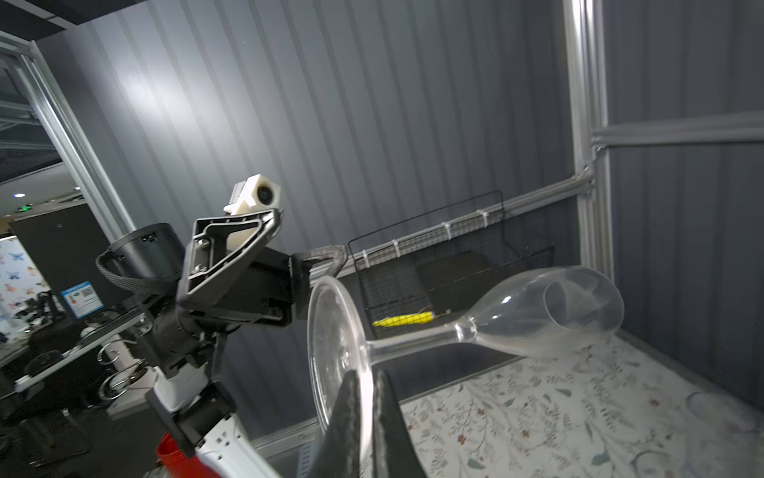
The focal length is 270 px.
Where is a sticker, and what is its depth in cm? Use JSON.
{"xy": [80, 296], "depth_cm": 60.0}
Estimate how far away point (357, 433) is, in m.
0.066
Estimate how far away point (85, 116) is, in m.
0.509
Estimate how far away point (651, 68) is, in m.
0.483
